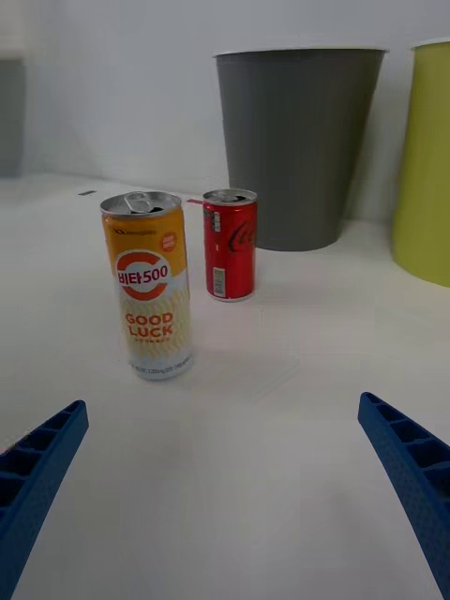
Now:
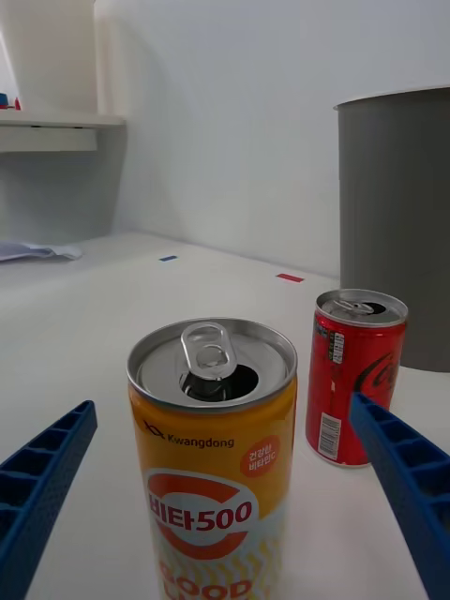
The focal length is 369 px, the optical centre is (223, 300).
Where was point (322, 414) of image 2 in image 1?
[213, 268]
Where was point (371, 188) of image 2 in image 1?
[241, 121]
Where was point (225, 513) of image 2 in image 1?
[155, 271]
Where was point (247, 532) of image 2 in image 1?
[167, 283]
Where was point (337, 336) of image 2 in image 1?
[215, 213]
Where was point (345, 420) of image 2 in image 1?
[226, 268]
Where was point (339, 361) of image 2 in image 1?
[218, 230]
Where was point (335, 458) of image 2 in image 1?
[224, 296]
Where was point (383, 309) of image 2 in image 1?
[244, 198]
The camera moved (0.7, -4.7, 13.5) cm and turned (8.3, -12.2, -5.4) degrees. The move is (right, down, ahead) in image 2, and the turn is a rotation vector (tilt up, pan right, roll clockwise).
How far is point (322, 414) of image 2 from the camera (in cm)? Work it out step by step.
Match in image 1: (213, 268)
Lens distortion: small
With the camera's turn undone = (213, 268) rotated by (-8.3, 12.2, 5.4) degrees = (293, 325)
Shift in y = 325 - 414 = -89 px
Pixels from centre = 325 - 300 = 25 px
Depth = (focal length * move down - pixels from centre * move ahead) / shift = (369 * (-4.7) - 25 * 13.5) / (-89) = (-1734.3 - 337.5) / (-89) = -2071.8 / (-89) = 23.3 cm
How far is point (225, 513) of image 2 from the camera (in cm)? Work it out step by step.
Match in image 1: (155, 271)
Lens distortion: small
With the camera's turn undone = (155, 271) rotated by (-8.3, 12.2, 5.4) degrees = (235, 322)
Shift in y = 322 - 513 = -191 px
Pixels from centre = 322 - 300 = 22 px
Depth = (focal length * move down - pixels from centre * move ahead) / shift = (369 * (-4.7) - 22 * 13.5) / (-191) = (-1734.3 - 297) / (-191) = -2031.3 / (-191) = 10.6 cm
